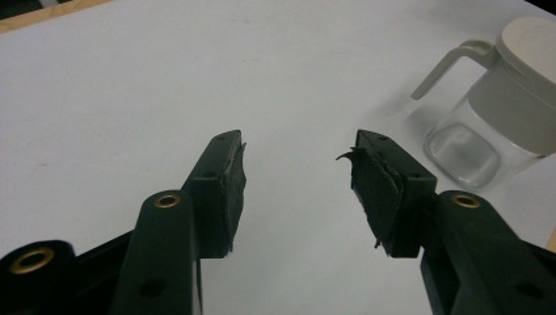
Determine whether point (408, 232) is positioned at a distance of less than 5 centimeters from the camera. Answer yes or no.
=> no
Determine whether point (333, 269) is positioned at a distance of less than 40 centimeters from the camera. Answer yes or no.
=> yes
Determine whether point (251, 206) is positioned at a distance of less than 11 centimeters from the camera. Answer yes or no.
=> no
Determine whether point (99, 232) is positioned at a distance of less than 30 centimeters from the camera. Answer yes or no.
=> yes
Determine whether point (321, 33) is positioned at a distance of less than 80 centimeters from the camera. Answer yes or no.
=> yes
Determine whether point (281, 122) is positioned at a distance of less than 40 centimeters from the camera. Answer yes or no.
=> yes
